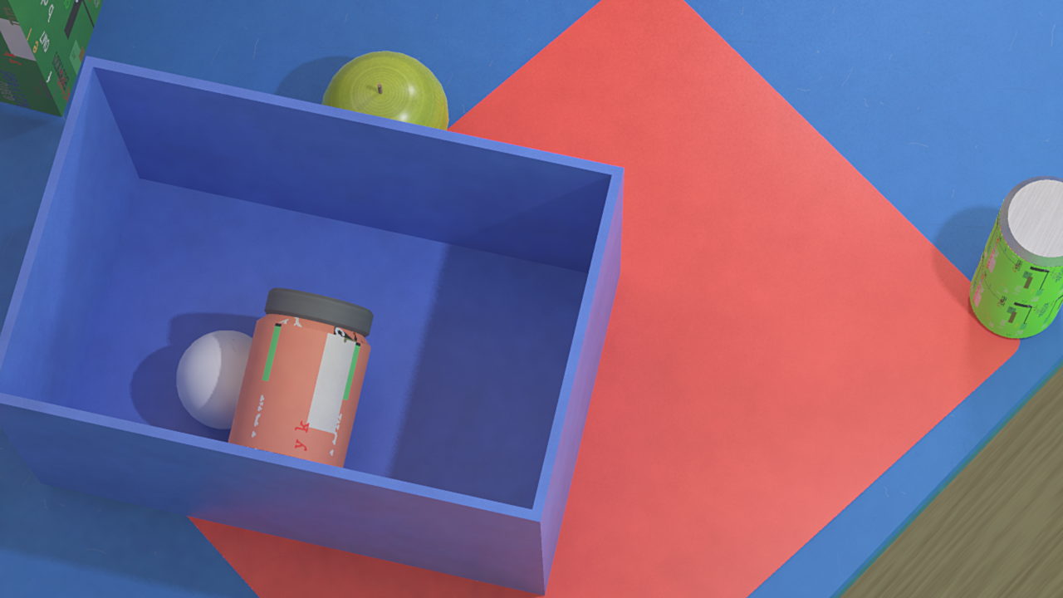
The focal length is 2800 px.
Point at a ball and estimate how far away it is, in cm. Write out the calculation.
Position in the image: (213, 376)
Opposite edges: (199, 420), (220, 331)
Size in pixels = √((220 - 199)² + (420 - 331)²) = 91 px
Real size ≈ 5.2 cm
Distance = focal length · real size / size in pixels = 2800 · 5.2 / 91 = 160.0 cm
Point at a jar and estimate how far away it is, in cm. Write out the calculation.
Position in the image: (303, 377)
Opposite edges: (246, 362), (360, 388)
Size in pixels = √((360 - 246)² + (388 - 362)²) = 117 px
Real size ≈ 6.5 cm
Distance = focal length · real size / size in pixels = 2800 · 6.5 / 117 = 155.6 cm
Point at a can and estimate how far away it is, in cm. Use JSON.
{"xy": [1022, 262], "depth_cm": 152.4}
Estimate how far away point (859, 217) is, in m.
1.668
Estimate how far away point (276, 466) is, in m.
1.454
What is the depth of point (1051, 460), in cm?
240.0
